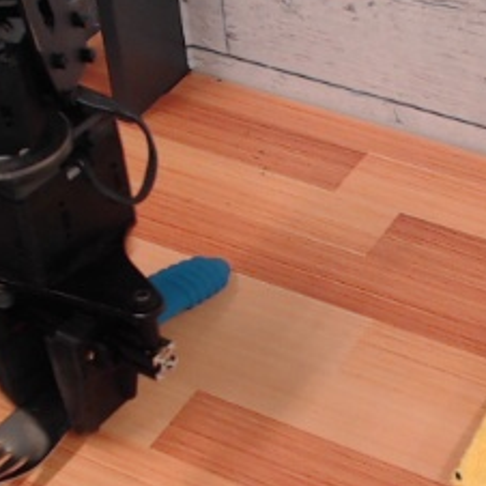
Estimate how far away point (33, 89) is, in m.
0.378
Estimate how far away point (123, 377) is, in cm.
45.8
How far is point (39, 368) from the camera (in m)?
0.474
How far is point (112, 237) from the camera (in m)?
0.431
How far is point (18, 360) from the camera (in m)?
0.462
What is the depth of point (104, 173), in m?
0.419
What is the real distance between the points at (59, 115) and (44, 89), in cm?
2.0
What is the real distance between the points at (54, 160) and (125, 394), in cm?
10.4
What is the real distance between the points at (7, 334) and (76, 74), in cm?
10.5
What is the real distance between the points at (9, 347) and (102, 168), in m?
0.079
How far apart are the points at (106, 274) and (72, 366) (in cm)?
3.4
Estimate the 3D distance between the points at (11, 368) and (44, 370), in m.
0.018
